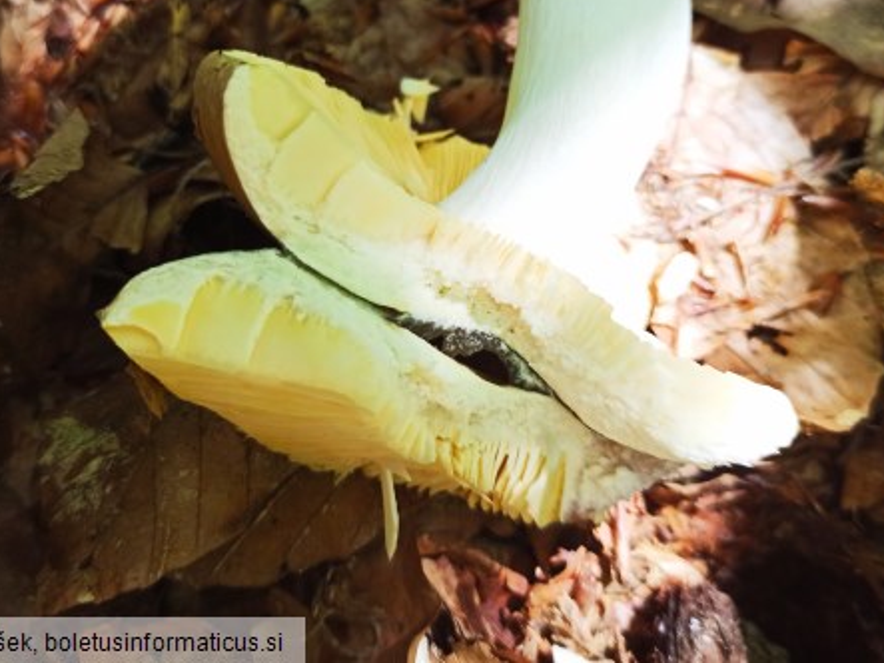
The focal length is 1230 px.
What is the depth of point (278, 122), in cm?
17.8
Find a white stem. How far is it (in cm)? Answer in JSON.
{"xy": [591, 56], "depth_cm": 21.0}
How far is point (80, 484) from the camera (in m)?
0.203
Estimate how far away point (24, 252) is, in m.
0.217
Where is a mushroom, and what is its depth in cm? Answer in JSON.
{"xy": [525, 178], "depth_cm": 20.5}
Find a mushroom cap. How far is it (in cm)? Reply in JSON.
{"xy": [459, 262], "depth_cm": 18.4}
